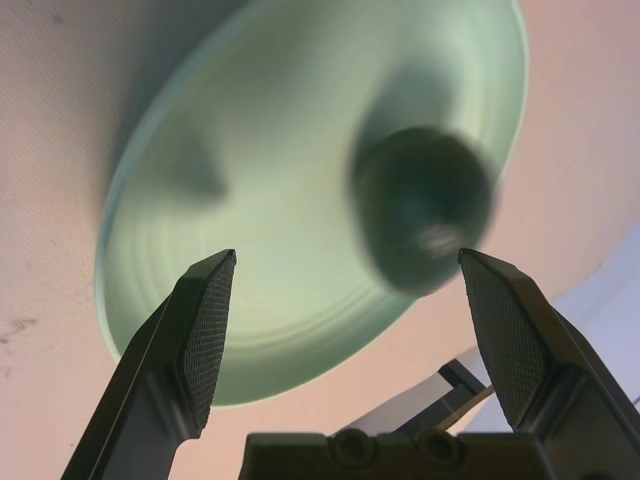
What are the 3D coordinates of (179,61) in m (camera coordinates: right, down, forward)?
(-0.034, -0.045, 0.100)

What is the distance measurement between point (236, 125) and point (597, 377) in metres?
0.11

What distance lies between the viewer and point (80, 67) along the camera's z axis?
0.287 feet

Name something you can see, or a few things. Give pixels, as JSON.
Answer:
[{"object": "round mint-green plate", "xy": [284, 299]}, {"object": "dark green toy avocado", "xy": [421, 205]}]

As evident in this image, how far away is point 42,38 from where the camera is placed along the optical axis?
8.1 cm

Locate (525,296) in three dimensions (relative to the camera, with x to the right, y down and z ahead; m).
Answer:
(0.050, 0.014, 0.093)

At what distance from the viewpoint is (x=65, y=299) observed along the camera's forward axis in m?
0.12

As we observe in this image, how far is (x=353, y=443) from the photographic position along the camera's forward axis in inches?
2.48

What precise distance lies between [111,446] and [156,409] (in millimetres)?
17

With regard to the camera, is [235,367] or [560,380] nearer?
[560,380]

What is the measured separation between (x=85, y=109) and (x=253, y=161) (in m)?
0.05

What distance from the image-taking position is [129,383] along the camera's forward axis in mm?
78

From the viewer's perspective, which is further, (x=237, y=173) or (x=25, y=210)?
(x=237, y=173)

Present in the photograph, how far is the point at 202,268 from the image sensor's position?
4.42 inches

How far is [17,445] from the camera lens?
5.74 inches

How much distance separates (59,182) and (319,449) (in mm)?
89

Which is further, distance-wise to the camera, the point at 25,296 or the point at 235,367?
the point at 235,367

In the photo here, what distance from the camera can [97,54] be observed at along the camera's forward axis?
8.8 centimetres
